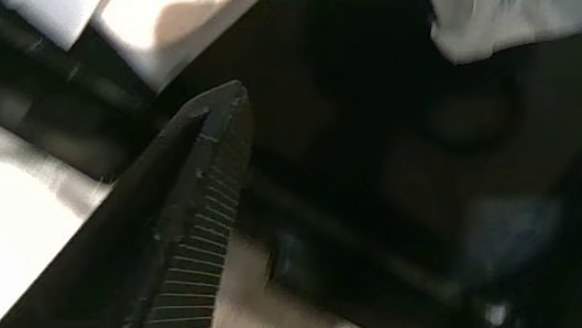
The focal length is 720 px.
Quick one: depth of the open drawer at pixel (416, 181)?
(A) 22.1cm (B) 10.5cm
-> A
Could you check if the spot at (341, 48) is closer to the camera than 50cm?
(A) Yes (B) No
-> A
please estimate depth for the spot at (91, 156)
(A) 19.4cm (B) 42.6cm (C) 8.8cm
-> A
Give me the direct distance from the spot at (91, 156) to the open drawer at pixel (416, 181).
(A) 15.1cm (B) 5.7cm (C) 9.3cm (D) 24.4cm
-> C
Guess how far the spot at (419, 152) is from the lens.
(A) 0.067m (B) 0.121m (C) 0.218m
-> C
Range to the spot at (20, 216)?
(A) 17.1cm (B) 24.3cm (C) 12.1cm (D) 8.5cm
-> B
